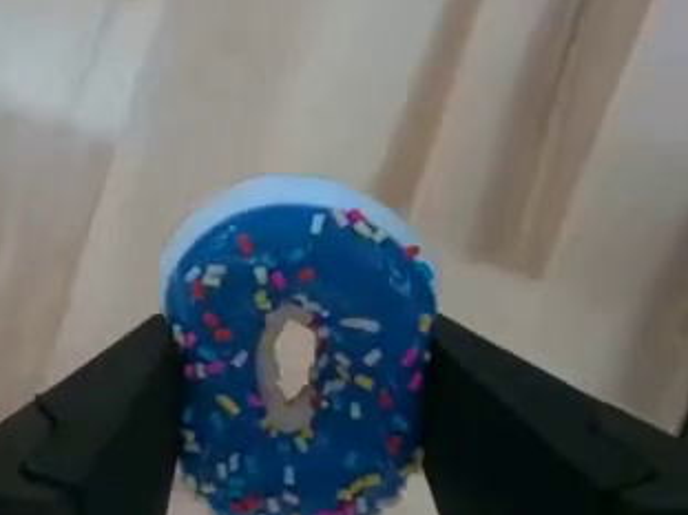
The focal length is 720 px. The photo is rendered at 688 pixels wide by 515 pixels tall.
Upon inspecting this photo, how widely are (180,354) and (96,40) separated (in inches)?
5.16

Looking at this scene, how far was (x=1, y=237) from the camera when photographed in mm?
201

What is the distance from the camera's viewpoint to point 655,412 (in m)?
0.226

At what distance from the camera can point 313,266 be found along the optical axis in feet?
0.312

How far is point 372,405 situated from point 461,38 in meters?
0.133

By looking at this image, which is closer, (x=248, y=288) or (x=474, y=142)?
(x=248, y=288)

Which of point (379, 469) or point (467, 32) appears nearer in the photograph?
point (379, 469)

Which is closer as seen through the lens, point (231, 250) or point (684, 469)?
point (684, 469)

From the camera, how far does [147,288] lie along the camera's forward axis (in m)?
0.207

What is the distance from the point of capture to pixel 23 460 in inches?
2.36

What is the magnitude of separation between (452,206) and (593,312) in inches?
2.01

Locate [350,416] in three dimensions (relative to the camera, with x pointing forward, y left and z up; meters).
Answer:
(0.098, -0.001, -0.021)

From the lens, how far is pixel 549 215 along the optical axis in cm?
21.2

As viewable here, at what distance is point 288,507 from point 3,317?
0.144m

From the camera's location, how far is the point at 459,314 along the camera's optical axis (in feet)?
0.708

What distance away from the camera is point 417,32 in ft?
0.653

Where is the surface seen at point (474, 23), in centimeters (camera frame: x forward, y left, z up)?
(20.0, -3.5, 6.4)

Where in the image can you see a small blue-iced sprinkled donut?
[295,368]
